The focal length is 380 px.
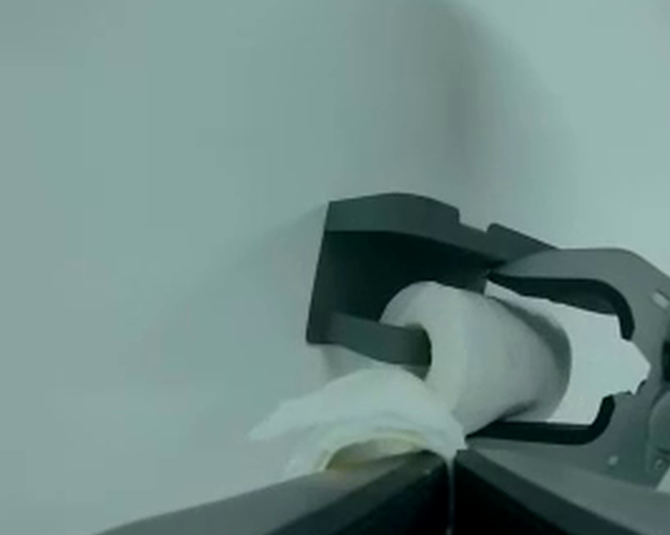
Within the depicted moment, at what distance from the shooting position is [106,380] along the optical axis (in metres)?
0.205

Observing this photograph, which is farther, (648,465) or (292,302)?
(292,302)

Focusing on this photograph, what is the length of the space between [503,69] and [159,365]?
0.376m

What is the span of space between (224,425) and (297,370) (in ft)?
0.194

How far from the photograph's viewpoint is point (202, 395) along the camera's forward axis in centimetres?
23.1

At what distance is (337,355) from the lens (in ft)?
0.890

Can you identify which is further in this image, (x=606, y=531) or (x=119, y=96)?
(x=119, y=96)

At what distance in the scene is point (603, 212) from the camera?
43.1cm

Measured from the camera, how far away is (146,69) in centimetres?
19.6

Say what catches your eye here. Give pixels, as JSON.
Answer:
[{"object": "roll", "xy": [488, 355]}, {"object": "holder", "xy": [375, 232]}]

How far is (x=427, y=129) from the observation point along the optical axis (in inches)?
11.26

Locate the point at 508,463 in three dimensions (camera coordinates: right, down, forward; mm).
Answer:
(44, 54, 88)

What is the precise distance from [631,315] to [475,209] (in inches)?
7.28

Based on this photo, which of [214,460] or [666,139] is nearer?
[214,460]

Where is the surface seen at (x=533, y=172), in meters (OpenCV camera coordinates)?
(0.205, -0.102, 0.352)

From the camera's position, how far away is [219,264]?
230 millimetres

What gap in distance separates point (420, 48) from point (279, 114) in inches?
5.29

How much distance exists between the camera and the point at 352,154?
260 mm
